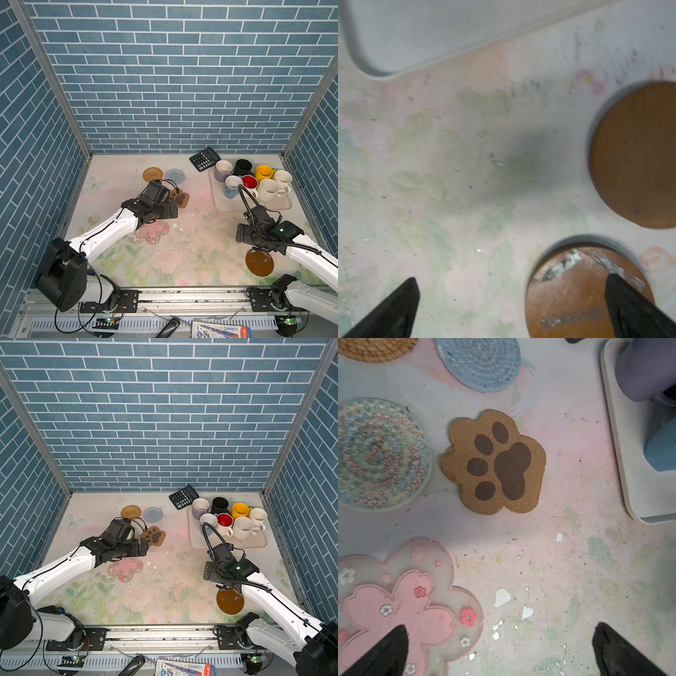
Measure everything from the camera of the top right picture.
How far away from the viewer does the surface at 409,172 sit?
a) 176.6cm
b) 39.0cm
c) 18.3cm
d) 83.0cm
c
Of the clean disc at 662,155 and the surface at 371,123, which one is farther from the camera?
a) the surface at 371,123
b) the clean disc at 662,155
a
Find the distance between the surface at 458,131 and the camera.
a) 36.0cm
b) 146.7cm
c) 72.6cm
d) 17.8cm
d
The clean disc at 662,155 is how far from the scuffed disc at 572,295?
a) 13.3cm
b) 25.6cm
a
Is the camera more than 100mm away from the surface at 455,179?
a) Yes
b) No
a
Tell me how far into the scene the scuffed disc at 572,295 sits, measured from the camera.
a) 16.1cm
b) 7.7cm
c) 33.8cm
a
